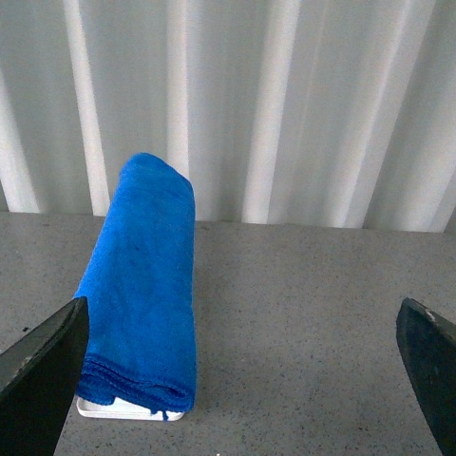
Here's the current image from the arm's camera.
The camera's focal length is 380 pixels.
Operator: Left or right: which way must the jaws travel to line up with the towel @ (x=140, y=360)?
Robot: left
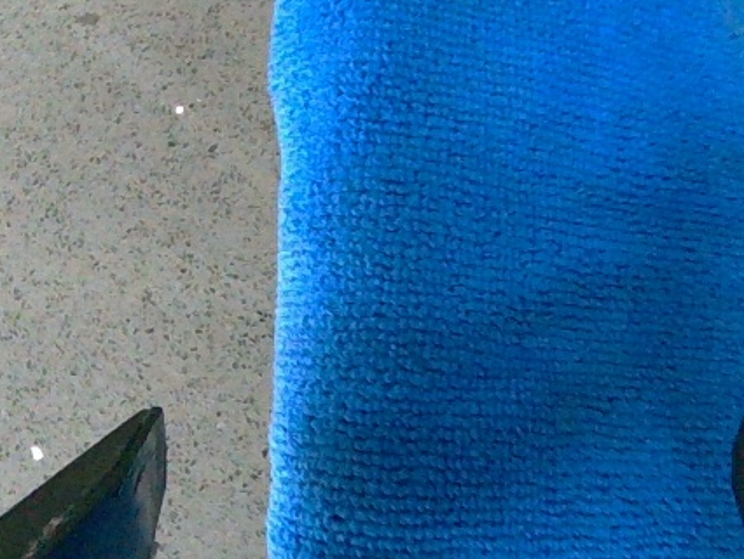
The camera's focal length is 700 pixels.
Operator: Left or right: which way must the jaws travel to line up with the towel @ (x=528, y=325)?
Robot: right
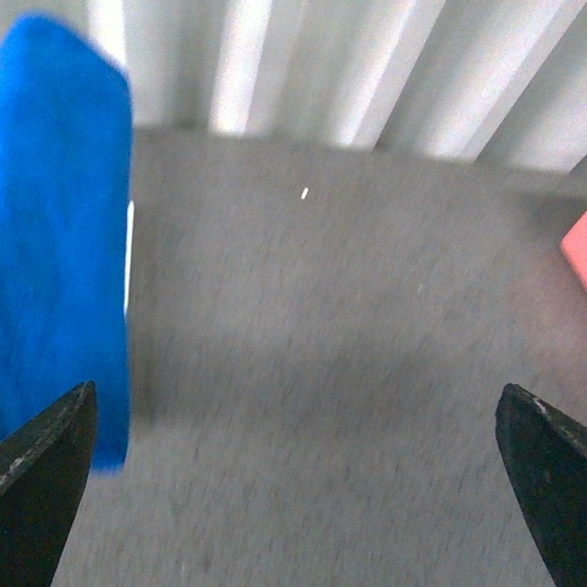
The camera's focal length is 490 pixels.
Operator: Left or right: which way must the jaws travel to line up with the towel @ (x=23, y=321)?
Robot: left
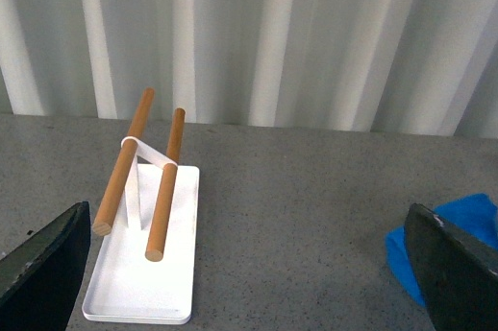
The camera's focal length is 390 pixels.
Operator: Left or right: which way must the jaws travel to line up with the towel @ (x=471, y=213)?
Robot: right
